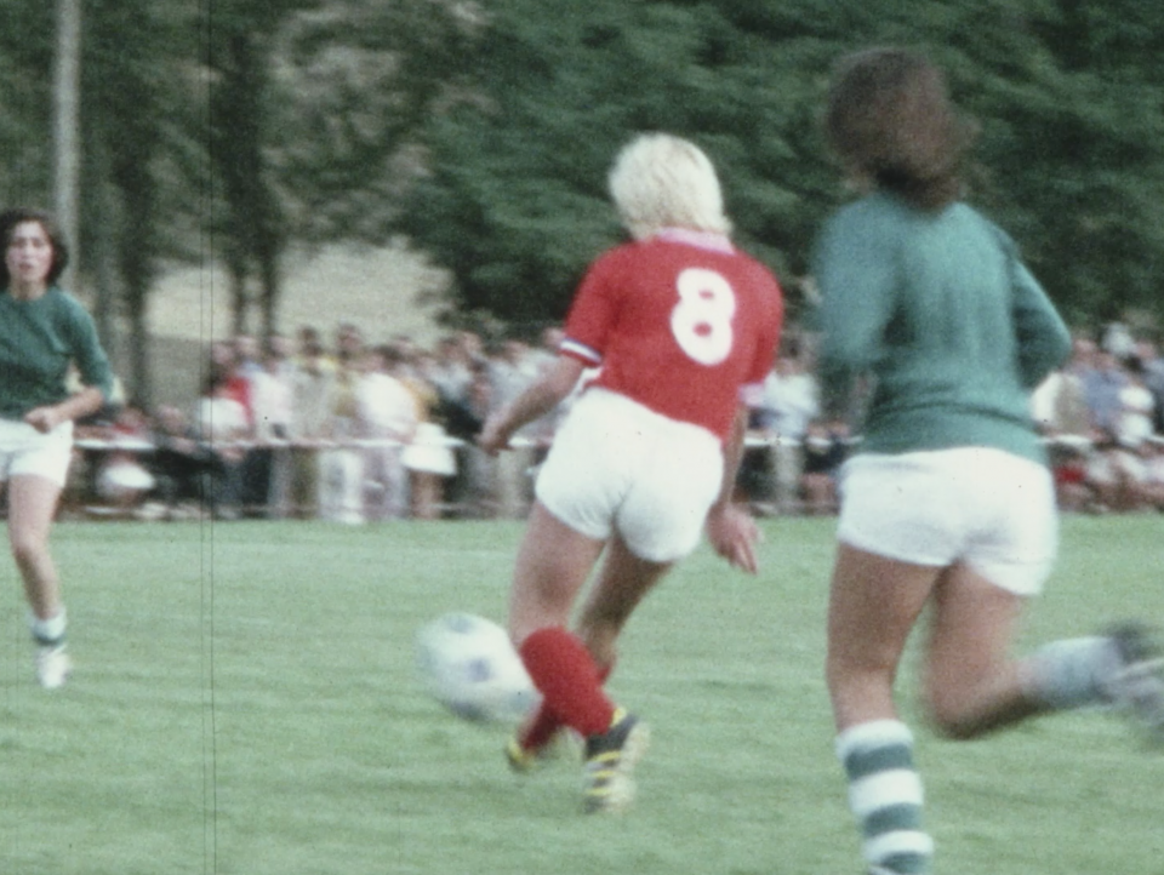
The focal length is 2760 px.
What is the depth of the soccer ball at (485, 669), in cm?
721.1
